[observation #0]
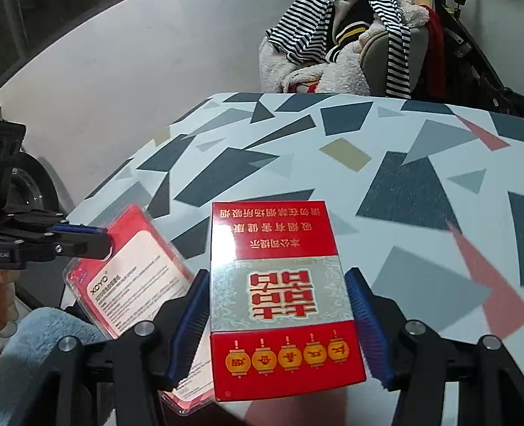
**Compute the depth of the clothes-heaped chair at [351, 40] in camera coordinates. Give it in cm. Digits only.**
64.6

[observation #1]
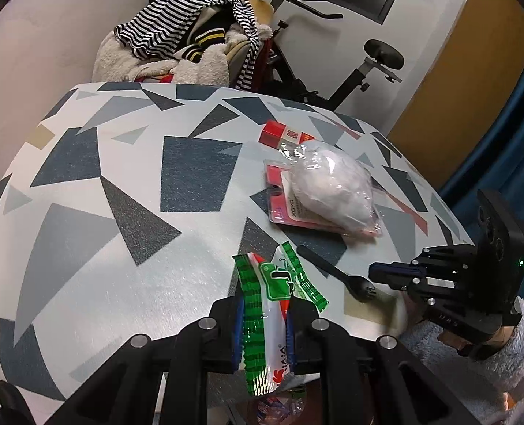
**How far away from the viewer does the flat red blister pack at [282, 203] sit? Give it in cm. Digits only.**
25.6

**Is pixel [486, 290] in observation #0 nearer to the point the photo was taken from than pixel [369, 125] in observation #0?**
yes

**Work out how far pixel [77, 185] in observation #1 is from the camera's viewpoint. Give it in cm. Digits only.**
19.5

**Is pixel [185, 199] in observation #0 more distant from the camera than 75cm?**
no

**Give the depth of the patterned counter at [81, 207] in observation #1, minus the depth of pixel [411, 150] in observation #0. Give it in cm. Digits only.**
-16.7

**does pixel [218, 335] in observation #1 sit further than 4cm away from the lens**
yes

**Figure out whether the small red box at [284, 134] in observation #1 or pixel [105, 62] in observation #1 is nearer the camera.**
small red box at [284, 134] in observation #1

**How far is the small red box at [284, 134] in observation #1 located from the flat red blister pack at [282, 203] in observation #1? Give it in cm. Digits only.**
15.4

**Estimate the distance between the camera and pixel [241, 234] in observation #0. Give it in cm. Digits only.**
12.1

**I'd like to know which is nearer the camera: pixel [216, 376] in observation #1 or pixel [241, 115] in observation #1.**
pixel [216, 376] in observation #1

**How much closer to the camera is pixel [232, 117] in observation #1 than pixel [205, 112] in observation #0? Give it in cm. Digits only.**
27.7

